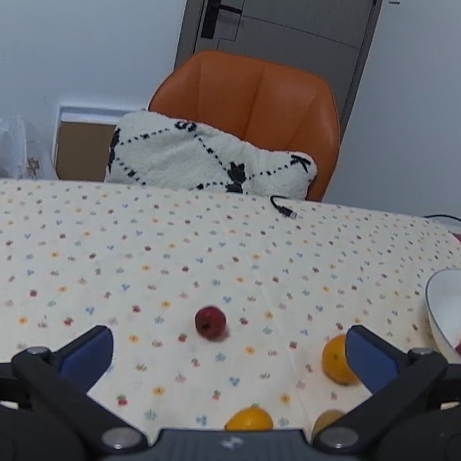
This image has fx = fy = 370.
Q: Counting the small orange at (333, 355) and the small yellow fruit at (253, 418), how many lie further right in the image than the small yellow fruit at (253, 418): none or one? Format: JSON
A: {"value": "one"}
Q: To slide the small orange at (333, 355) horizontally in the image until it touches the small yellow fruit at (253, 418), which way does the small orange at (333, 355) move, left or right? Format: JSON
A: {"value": "left"}
